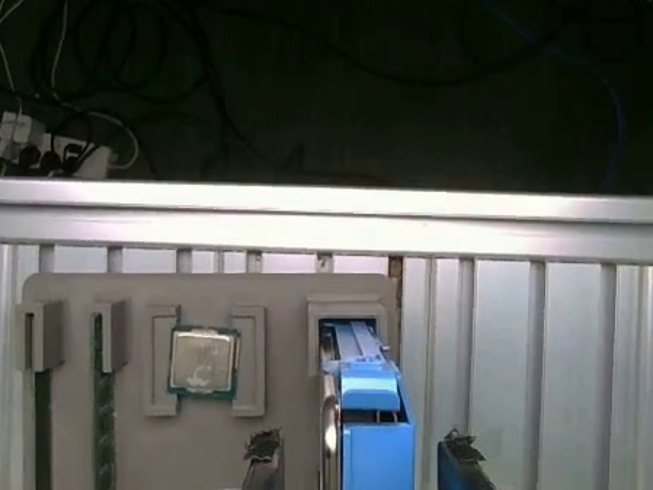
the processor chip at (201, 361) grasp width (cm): 3.6
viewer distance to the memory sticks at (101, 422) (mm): 298
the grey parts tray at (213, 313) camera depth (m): 0.312
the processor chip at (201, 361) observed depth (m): 0.303
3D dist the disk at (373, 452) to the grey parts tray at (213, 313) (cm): 16.5
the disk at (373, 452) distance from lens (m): 0.163
